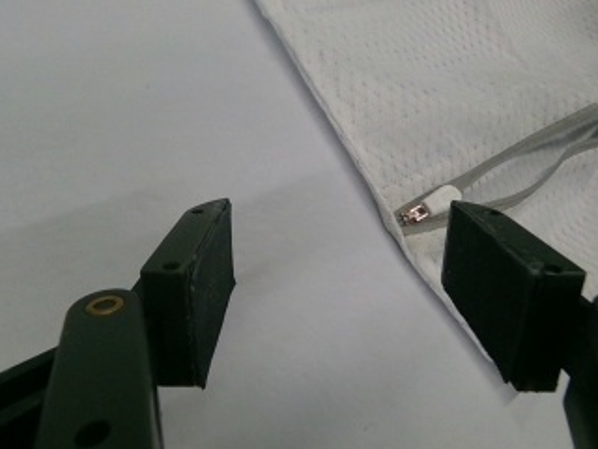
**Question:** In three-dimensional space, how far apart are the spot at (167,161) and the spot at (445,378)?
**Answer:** 13.1 centimetres

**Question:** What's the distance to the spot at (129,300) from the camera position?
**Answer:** 7.0 centimetres

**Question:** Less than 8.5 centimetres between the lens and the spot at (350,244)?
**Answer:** nope

